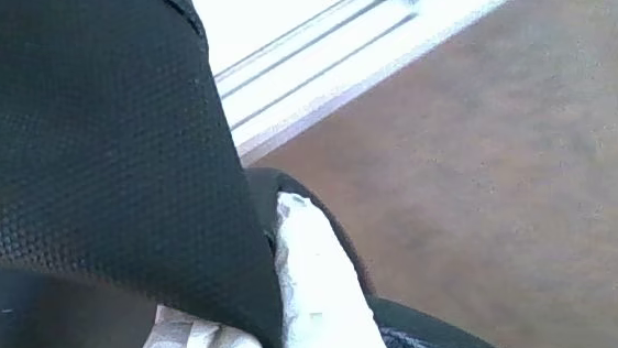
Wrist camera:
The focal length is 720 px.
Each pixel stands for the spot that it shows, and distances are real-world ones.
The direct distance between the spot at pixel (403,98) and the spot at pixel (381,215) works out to 18cm.
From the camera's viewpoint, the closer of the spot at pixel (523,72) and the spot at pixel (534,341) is the spot at pixel (534,341).
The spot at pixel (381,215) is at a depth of 97cm.
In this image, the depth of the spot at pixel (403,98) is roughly 104cm.
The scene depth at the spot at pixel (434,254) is 96cm.
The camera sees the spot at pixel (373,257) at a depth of 94cm.
